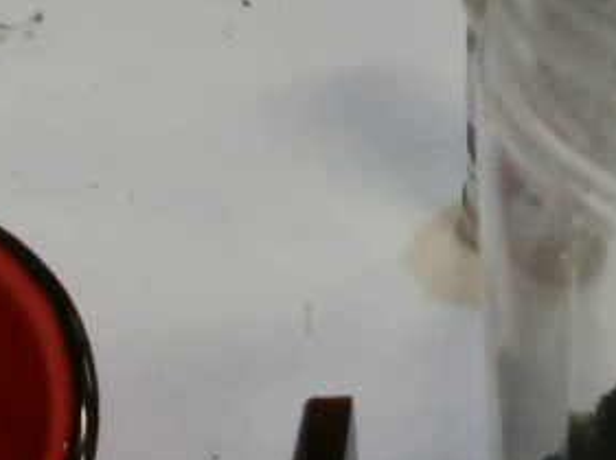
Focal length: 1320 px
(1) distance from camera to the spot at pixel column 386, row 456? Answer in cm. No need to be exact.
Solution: 30 centimeters
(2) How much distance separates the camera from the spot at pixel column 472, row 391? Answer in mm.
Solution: 306 millimeters
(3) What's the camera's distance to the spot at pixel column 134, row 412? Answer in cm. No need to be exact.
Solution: 32 centimeters
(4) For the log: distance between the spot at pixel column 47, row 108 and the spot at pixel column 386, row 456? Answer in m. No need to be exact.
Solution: 0.17 meters
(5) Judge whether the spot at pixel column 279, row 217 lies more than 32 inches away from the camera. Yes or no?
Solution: no
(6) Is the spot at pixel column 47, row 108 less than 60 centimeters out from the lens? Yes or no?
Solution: yes
